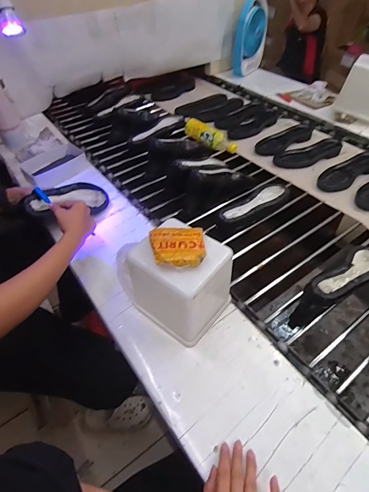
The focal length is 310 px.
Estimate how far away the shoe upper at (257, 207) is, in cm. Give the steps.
Edges: (220, 227), (287, 187)
True size: about 21.4 cm
Size in the image = sqrt((287 - 220)^2 + (227 - 187)^2) = 78 px
Distance = focal length * true size / size in the image = 310 * 21.4 / 78 = 85.1 cm
